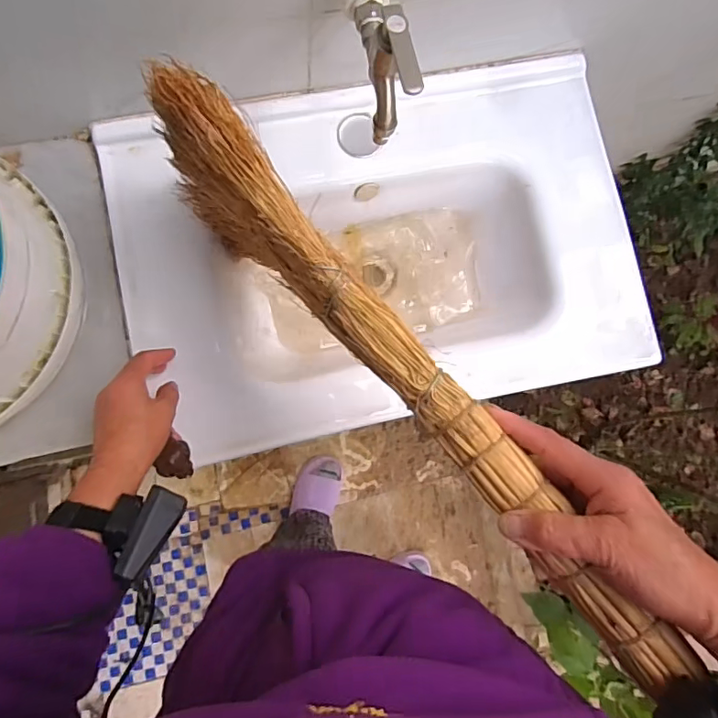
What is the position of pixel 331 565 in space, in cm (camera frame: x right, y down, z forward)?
(-2.5, 18.3, 47.7)

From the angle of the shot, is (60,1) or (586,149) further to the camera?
(586,149)

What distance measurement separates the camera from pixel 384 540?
133.9 cm

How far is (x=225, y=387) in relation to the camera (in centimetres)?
59.9

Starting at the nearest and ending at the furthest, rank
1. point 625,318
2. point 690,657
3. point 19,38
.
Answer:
point 690,657 < point 19,38 < point 625,318

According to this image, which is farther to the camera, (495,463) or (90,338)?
(90,338)

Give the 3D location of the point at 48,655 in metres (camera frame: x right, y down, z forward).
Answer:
(-0.195, 0.186, 0.335)

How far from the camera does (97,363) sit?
587mm

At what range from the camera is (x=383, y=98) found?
1.400 ft

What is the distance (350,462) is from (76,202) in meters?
0.948

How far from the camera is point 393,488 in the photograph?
137.1 centimetres

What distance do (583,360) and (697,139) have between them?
69.8 centimetres

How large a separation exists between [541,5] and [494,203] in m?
0.331

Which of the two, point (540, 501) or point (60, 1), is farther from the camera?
point (60, 1)

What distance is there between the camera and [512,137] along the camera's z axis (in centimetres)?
65.0

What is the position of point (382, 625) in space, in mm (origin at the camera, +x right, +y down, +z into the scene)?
(16, 181, 367)

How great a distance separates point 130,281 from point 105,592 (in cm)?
32.8

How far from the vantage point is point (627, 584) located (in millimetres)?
296

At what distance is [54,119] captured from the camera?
571 mm

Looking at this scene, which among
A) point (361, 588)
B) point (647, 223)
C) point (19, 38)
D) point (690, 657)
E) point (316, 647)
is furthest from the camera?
point (647, 223)

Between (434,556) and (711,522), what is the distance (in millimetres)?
713

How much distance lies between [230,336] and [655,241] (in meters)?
1.298

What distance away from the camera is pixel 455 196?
70.2cm
